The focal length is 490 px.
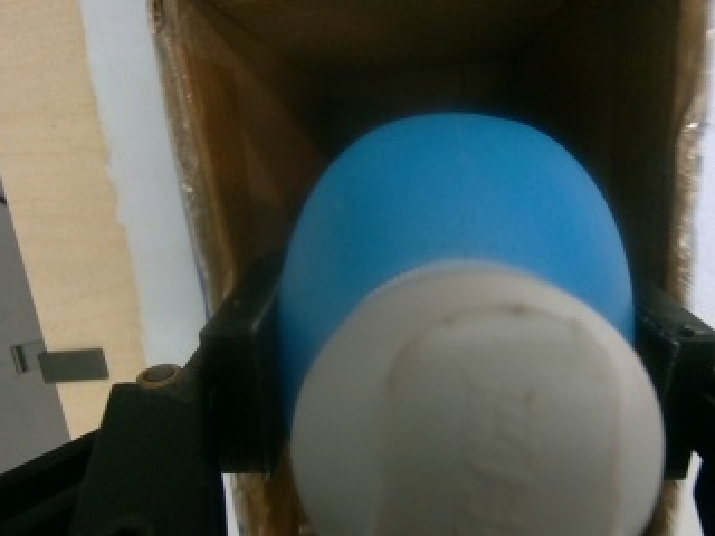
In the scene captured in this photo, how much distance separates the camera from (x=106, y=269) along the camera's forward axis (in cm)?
29.6

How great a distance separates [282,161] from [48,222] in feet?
0.704

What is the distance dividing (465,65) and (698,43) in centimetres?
15.9

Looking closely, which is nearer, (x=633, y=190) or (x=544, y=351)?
(x=544, y=351)

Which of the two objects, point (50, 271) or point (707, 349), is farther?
point (50, 271)

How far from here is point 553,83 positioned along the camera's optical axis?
0.528 feet

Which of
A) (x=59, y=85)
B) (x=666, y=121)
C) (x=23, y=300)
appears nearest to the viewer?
(x=666, y=121)

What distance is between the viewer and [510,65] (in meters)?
0.226

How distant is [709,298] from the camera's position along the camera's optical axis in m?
0.243

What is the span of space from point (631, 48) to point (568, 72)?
1.75 inches

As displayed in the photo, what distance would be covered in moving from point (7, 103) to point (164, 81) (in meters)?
0.253

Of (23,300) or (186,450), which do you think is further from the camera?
(23,300)

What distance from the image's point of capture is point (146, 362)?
0.303 meters

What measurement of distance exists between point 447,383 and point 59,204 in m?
0.304

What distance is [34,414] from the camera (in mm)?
1023

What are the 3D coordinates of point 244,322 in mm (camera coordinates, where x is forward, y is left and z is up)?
(75, 17, -8)

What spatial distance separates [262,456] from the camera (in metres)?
0.077

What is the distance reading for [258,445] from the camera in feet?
0.252

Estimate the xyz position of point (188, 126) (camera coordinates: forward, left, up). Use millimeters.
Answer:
(97, 33, 28)

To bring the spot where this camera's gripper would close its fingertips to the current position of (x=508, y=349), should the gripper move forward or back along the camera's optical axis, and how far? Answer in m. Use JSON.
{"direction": "back", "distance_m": 0.057}

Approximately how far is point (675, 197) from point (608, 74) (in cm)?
4.2

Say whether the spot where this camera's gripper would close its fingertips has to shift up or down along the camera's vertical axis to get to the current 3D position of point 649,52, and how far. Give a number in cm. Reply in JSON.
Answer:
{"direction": "up", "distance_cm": 5.0}

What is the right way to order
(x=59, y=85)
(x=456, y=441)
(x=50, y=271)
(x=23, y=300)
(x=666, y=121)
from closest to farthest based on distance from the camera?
(x=456, y=441)
(x=666, y=121)
(x=59, y=85)
(x=50, y=271)
(x=23, y=300)

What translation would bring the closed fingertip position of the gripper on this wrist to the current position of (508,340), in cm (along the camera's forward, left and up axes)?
(-5.7, 0.0, -0.2)

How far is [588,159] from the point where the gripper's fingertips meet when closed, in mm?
61

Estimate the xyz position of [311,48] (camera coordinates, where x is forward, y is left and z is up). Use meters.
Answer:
(0.154, 0.014, 0.070)

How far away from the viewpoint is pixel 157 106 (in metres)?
0.263
